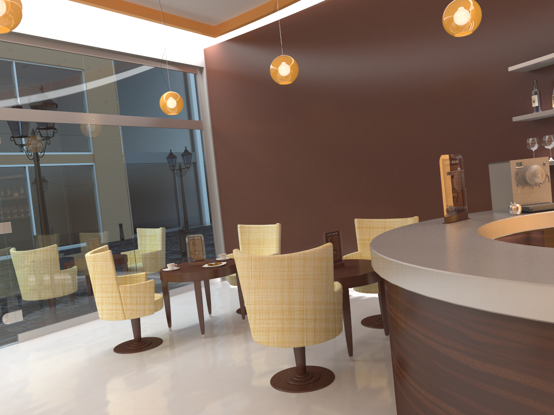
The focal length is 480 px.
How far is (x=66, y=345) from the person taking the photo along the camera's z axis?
5090 millimetres

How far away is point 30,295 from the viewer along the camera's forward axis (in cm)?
549

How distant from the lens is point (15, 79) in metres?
5.51

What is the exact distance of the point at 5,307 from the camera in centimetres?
528

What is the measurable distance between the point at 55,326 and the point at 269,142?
3.74 m

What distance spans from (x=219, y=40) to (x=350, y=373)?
19.3 feet

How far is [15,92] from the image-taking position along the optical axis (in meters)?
5.49

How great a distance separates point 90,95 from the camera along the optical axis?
20.4 ft

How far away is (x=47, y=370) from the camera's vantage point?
4331 millimetres

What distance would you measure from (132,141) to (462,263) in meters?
5.85

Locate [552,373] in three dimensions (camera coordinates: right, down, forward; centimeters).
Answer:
(73, 44, 128)

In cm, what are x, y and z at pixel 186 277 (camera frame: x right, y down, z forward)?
(-90, 70, 478)

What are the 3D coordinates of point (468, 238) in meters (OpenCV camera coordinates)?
(0.87, 0.14, 2.19)

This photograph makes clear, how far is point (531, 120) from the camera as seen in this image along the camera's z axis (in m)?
4.40

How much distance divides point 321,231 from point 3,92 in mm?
4223

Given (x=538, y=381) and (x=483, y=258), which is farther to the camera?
(x=483, y=258)

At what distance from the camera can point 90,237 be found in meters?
6.12

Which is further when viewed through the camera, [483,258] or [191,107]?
[191,107]

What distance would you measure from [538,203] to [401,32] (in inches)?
122

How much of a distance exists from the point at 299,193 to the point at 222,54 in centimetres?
260

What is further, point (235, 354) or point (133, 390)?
point (235, 354)

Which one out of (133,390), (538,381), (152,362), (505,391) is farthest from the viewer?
(152,362)

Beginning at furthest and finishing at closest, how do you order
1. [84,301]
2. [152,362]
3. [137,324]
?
[84,301], [137,324], [152,362]
